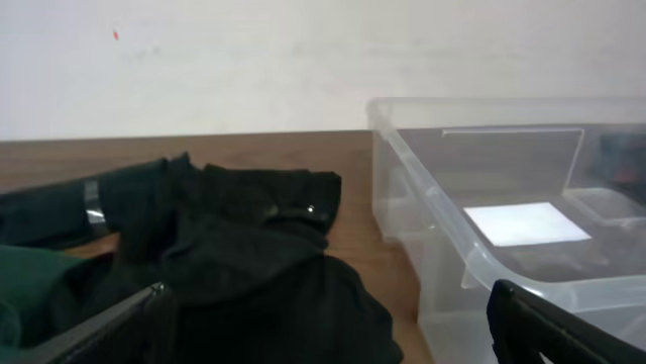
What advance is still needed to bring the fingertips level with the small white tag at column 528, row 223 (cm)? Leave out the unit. 24.9
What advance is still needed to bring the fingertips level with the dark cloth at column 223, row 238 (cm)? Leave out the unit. 14.7
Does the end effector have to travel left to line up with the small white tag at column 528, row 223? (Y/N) N.
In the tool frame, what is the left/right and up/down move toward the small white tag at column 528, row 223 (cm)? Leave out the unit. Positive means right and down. [23.6, 13.8]
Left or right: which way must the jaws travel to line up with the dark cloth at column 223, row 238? left
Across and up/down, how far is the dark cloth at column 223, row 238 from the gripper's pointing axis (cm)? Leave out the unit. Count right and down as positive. [-8.2, 8.5]
